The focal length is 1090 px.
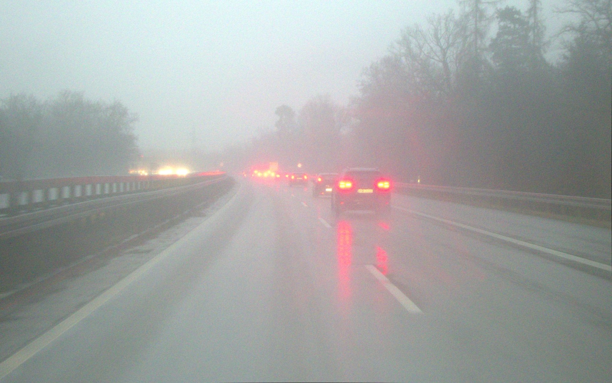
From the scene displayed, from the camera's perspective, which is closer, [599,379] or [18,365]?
[599,379]

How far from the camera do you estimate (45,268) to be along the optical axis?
552 inches

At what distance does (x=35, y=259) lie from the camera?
14.0 metres

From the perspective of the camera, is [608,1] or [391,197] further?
[391,197]

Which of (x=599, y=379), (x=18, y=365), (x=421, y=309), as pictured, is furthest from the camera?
(x=421, y=309)

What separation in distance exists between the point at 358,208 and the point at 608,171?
986 centimetres

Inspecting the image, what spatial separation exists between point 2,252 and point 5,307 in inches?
106

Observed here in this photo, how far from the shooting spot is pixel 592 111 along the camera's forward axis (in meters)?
27.2

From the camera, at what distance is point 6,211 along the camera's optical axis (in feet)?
53.3

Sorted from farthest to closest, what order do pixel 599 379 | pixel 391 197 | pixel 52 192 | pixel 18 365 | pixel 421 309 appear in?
pixel 391 197 → pixel 52 192 → pixel 421 309 → pixel 18 365 → pixel 599 379

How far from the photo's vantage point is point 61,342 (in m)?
9.67

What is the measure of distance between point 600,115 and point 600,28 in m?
2.13

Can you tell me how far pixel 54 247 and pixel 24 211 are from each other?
2.40m

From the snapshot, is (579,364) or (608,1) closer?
(579,364)

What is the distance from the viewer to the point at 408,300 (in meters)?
13.2

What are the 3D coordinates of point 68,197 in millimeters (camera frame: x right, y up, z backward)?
(-4658, -185, -21599)

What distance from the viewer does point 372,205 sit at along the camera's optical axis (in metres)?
35.2

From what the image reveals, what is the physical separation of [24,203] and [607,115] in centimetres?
1549

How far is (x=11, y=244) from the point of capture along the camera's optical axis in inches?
571

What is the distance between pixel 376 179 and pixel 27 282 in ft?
74.4

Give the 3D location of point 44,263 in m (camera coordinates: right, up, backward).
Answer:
(-3.34, -0.97, -14.06)

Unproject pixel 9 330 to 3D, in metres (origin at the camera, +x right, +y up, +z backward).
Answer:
(-2.82, -1.35, -10.45)

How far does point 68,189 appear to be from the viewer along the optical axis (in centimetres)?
2150
